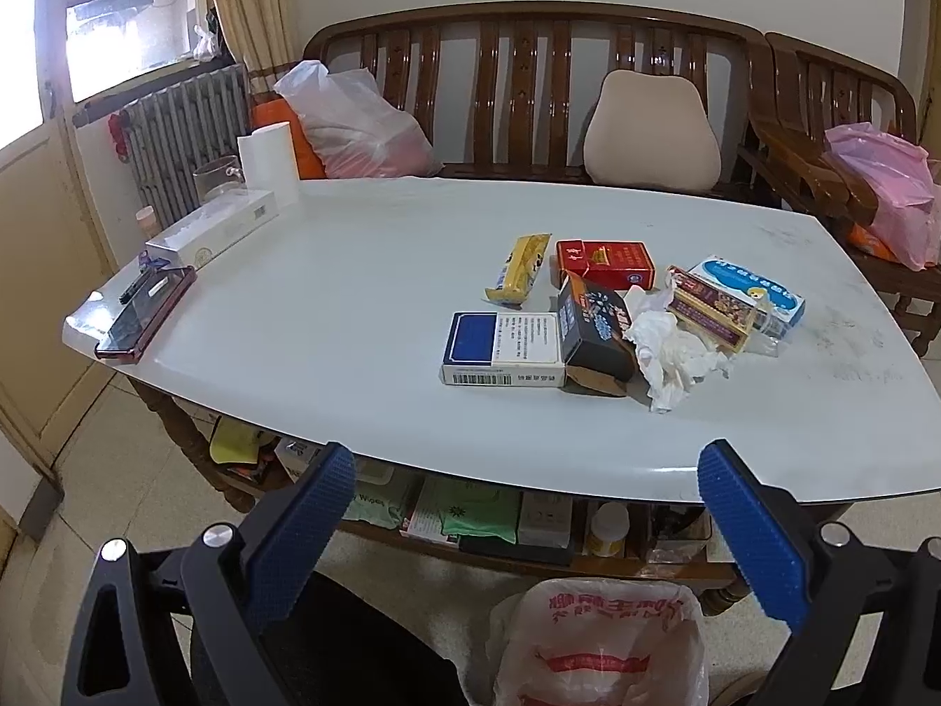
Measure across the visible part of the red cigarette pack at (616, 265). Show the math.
Actual span ≈ 8.8 cm
Endpoints: (558, 264), (654, 266)
Span in the image = sqrt((654 - 558)^2 + (266 - 264)^2) = 96 px
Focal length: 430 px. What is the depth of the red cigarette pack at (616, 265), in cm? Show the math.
Depth = focal length * actual span / span in the image = 430 * 8.8 / 96 = 39.4 cm
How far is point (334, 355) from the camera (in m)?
0.318
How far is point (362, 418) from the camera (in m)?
0.270
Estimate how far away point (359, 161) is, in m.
1.010
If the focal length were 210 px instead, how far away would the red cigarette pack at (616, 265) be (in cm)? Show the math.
Depth = focal length * actual span / span in the image = 210 * 8.8 / 96 = 19.3 cm
